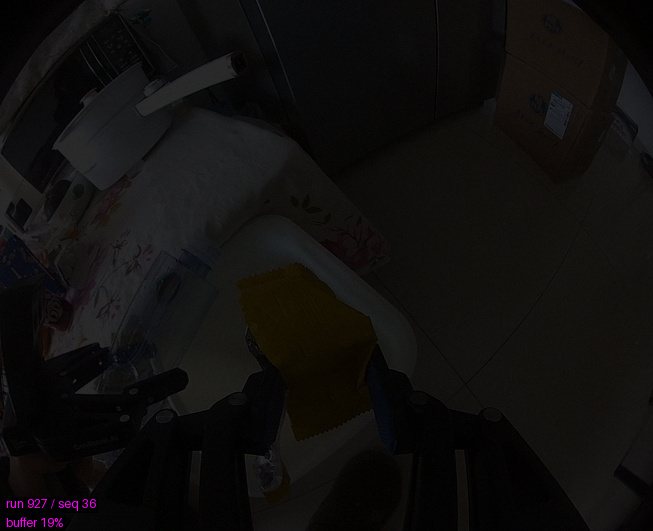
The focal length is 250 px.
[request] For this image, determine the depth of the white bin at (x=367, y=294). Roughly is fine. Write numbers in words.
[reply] two hundred five millimetres
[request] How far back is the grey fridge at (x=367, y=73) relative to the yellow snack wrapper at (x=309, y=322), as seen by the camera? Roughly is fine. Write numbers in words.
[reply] two hundred forty-seven millimetres
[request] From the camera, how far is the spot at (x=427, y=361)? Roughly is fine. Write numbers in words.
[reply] four hundred fourteen millimetres
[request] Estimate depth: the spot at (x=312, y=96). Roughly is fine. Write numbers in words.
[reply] three hundred fifty-two millimetres
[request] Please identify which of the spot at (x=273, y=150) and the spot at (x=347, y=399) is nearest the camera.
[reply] the spot at (x=347, y=399)
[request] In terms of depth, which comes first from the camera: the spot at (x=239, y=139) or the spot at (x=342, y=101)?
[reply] the spot at (x=239, y=139)
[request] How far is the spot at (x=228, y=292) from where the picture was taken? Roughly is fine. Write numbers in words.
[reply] two hundred eighty-four millimetres
